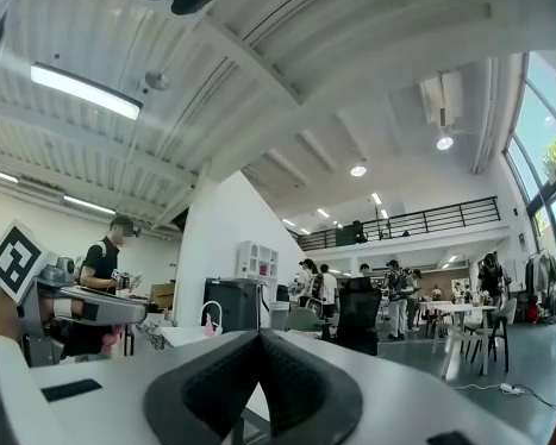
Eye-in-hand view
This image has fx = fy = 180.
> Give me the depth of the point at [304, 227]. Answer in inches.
About 320.3 inches
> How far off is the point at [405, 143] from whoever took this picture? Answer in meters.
About 5.285 meters
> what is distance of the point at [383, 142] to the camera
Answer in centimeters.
About 546.1 centimeters
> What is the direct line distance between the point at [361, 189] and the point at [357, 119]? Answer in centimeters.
About 252.9 centimeters
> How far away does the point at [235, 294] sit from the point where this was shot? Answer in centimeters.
About 171.8 centimeters
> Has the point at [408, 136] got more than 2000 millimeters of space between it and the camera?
Yes
